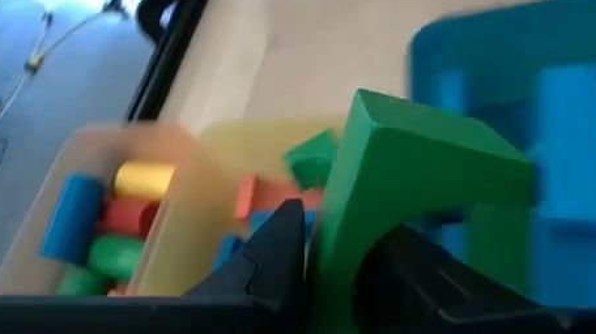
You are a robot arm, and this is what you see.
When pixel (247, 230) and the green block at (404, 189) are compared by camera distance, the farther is pixel (247, 230).
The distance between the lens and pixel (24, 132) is two hundred thirty-three centimetres.
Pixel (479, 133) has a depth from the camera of nine centimetres.
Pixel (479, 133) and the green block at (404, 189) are two centimetres apart.
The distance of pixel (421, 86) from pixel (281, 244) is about sixteen centimetres.
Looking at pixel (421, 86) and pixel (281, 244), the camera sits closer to pixel (281, 244).
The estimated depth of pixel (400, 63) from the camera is thirty centimetres.
